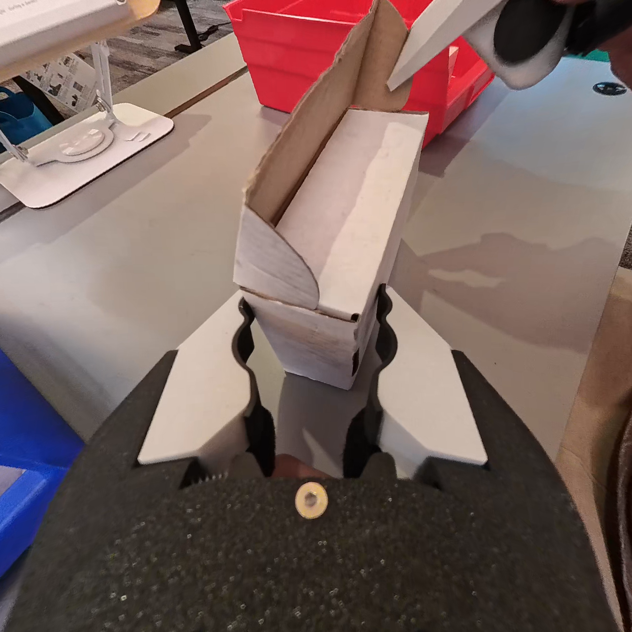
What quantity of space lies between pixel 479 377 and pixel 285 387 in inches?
5.44

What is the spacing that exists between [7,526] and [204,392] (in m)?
0.146

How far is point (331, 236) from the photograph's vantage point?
11.6 centimetres

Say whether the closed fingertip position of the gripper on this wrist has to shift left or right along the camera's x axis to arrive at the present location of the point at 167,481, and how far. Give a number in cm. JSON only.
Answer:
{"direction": "left", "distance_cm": 3.1}

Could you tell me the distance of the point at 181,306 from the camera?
0.782ft

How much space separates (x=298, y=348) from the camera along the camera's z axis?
0.468ft

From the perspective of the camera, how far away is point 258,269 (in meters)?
0.103

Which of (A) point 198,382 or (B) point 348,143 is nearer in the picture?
(A) point 198,382

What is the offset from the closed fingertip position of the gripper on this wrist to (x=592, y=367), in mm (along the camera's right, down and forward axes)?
(233, 58, 71)

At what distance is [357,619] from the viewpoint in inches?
1.47

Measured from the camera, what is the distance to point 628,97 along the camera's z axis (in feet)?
1.064

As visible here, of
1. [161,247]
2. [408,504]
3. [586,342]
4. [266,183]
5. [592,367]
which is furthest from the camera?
[161,247]

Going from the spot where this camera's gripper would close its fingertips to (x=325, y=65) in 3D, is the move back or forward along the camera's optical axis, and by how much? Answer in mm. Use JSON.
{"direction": "forward", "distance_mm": 143}

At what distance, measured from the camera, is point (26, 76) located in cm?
149.2

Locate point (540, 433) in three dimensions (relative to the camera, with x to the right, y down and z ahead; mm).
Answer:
(139, 73, 164)

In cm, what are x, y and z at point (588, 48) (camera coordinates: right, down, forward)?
(12.2, -12.0, 11.9)

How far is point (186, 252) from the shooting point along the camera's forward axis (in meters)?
0.271

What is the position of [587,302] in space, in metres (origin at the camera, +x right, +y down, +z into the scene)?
(0.207, -0.010, 0.202)

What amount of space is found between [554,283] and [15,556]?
0.386 m

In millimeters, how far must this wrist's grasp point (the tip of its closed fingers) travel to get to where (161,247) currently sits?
212

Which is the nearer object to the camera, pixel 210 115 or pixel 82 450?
pixel 82 450

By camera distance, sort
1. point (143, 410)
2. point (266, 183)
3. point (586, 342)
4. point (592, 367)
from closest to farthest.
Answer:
point (143, 410)
point (266, 183)
point (586, 342)
point (592, 367)

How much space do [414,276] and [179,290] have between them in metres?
0.214

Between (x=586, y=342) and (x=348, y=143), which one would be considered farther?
(x=586, y=342)

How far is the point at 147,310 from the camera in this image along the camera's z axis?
0.240m

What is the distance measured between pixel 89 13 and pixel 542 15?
0.391 m

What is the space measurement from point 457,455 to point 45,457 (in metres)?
0.192
